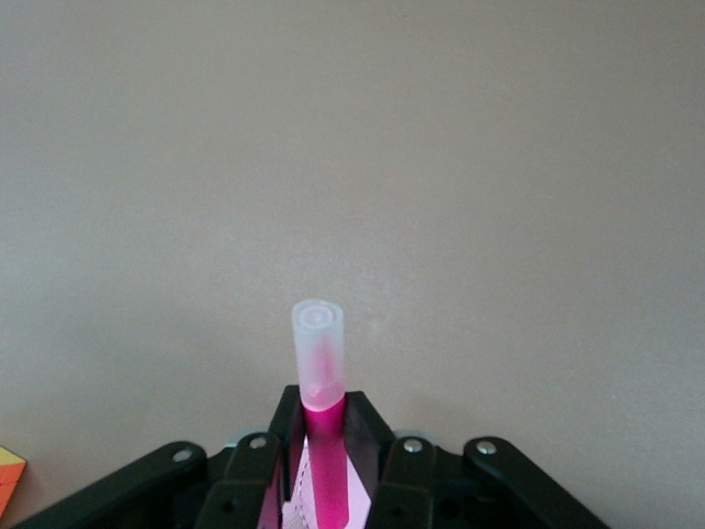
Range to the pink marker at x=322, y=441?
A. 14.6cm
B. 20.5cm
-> A
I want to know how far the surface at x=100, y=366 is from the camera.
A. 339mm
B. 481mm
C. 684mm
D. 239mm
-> A
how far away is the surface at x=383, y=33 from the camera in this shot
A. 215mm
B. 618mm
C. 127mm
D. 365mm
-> D
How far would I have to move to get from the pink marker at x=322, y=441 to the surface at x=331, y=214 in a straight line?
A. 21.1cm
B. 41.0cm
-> A
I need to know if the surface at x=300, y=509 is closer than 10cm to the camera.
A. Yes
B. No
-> B
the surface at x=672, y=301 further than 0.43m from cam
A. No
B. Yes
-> A
